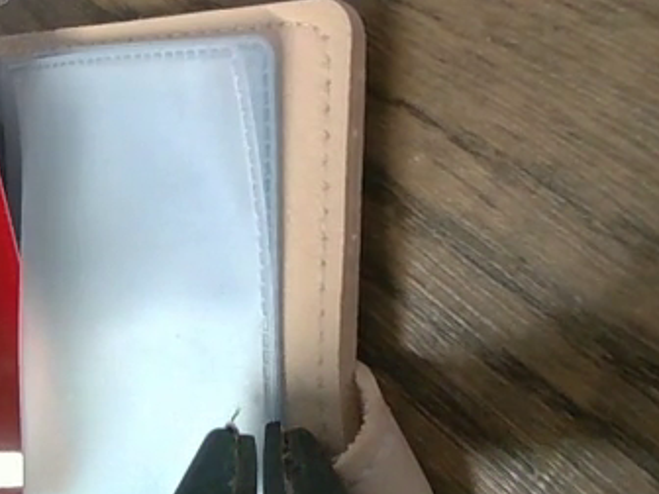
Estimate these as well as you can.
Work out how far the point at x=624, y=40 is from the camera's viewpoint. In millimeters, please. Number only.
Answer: 74
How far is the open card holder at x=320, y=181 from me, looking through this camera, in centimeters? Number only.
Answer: 9.0
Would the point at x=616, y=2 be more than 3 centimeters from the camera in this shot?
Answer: yes
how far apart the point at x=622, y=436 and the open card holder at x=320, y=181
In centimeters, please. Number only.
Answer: 4.1
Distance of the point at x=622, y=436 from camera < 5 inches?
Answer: yes
